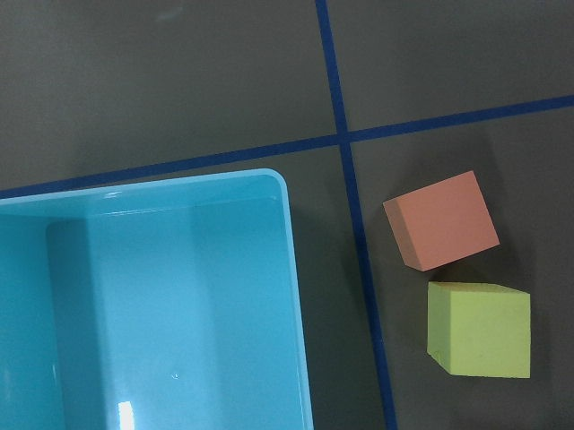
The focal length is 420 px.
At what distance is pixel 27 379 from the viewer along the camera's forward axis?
0.351 meters

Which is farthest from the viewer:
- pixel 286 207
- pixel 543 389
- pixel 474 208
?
pixel 543 389

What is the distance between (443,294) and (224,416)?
22.4 centimetres

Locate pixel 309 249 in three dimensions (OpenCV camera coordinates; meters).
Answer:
(0.021, 0.030, 0.383)

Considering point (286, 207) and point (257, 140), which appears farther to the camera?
point (257, 140)

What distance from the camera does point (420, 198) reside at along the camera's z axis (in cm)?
32.5

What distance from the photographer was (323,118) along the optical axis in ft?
1.258

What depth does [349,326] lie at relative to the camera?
1.246 ft

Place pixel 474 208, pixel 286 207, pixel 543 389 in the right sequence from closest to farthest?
pixel 286 207
pixel 474 208
pixel 543 389

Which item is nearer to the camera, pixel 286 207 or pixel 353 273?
pixel 286 207

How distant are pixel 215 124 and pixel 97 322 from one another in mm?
214

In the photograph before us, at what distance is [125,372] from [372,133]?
31.8 centimetres

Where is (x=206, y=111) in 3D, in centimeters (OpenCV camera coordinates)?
(-7.5, -9.8, 38.8)

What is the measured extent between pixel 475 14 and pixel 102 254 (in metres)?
0.409

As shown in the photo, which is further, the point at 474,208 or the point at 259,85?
the point at 259,85

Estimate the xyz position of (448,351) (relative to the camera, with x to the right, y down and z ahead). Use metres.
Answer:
(0.127, 0.106, 0.326)

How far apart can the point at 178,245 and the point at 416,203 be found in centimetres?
21.4

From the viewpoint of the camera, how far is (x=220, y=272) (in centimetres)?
38.4

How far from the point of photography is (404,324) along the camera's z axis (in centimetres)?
37.8

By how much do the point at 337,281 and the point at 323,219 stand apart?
5.8 cm

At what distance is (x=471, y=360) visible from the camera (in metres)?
0.320

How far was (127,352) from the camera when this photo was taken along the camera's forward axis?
386 mm

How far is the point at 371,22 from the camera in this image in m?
0.383
